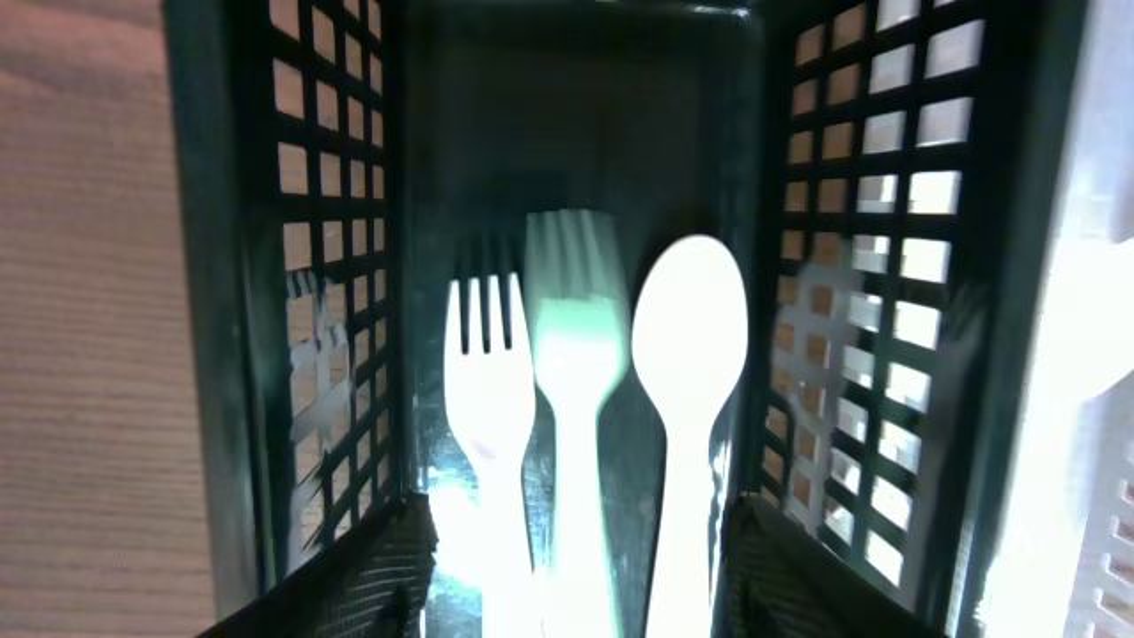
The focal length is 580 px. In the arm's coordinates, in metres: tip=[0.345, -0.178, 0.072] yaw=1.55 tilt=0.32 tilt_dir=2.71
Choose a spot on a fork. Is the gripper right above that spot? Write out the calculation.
Fork: pixel (489, 390)
Spot straight below the gripper: (535, 401)
Gap right in the picture ~ -0.013 m
Gap up in the picture ~ 0.004 m
Picture right, in the arm's axes = (cos(yaw), sin(yaw)) = (cos(1.55), sin(1.55)) = (0.021, 1.000)
Picture up, in the arm's axes = (-sin(yaw), cos(yaw)) = (-1.000, 0.021)
Move = gap right * picture right + gap up * picture up = -0.013 * (0.021, 1.000) + 0.004 * (-1.000, 0.021) = (-0.004, -0.013) m
Goal = tip + move = (0.345, -0.178) + (-0.004, -0.013) = (0.341, -0.191) m
Length of the move = sqrt((-0.004)**2 + (-0.013)**2) = 0.014 m
Lined up (within 0.02 m)? 0.014 < 0.02, so yes
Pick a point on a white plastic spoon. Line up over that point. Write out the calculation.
White plastic spoon: pixel (691, 318)
Spot straight below the gripper: (535, 401)
Gap right in the picture ~ 0.042 m
Gap up in the picture ~ 0.025 m
Picture right, in the arm's axes = (cos(yaw), sin(yaw)) = (cos(1.55), sin(1.55)) = (0.021, 1.000)
Picture up, in the arm's axes = (-sin(yaw), cos(yaw)) = (-1.000, 0.021)
Move = gap right * picture right + gap up * picture up = 0.042 * (0.021, 1.000) + 0.025 * (-1.000, 0.021) = (-0.024, 0.043) m
Goal = tip + move = (0.345, -0.178) + (-0.024, 0.043) = (0.321, -0.135) m
Length of the move = sqrt((-0.024)**2 + 0.043**2) = 0.049 m
Lined up before the move (within 0.02 m)? 0.049 >= 0.02, so no
